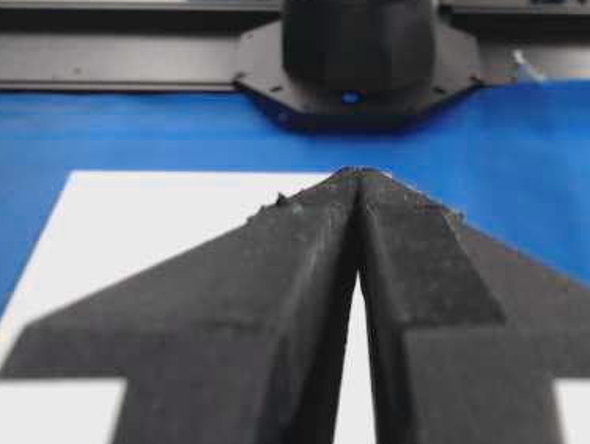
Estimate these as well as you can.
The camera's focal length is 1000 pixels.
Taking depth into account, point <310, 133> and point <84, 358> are 27.5 inches apart.
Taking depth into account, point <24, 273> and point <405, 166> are 24.0 inches apart.
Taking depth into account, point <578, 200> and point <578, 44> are 30.8 inches apart.
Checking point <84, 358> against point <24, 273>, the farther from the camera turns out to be point <24, 273>.
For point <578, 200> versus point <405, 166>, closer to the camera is point <578, 200>.
